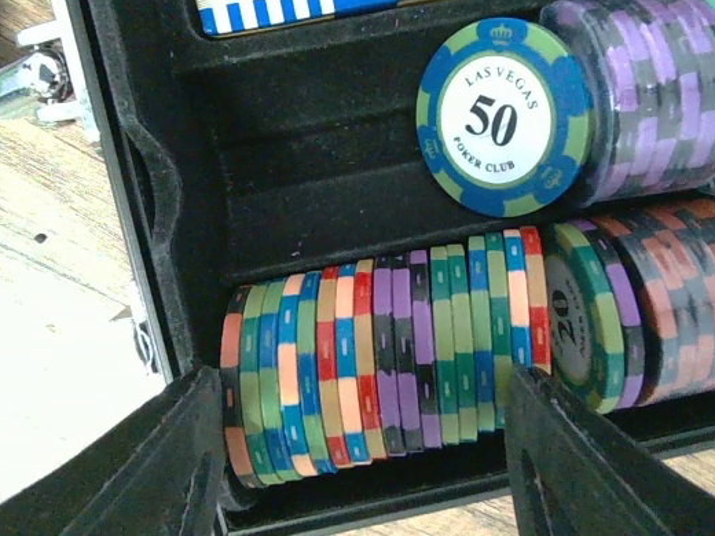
Prompt: Give the two-axis move, ignoring depth, that centers the gripper on the handle located at (10, 90).
A) 2.8 inches to the right; 1.9 inches up B) 2.8 inches to the left; 1.9 inches down C) 2.8 inches to the left; 1.9 inches up D) 2.8 inches to the right; 1.9 inches down
Response: C) 2.8 inches to the left; 1.9 inches up

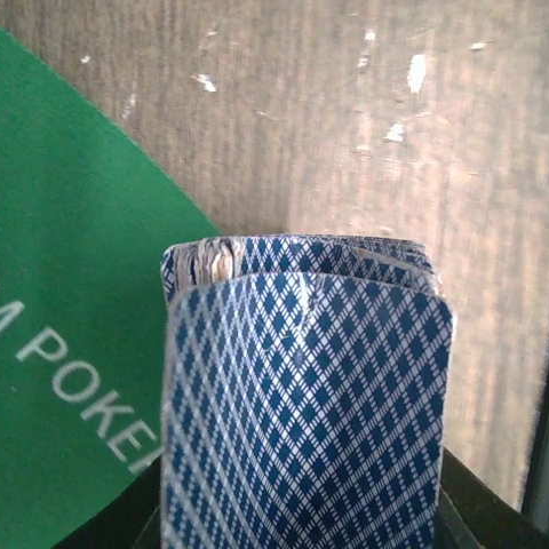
Prompt: Give the two-axis move, ignoring depth, that centers the gripper on the blue-checked playing card located at (309, 349).
A) 0.0 inches to the right; 1.4 inches down B) 0.0 inches to the right; 1.4 inches up
Response: B) 0.0 inches to the right; 1.4 inches up

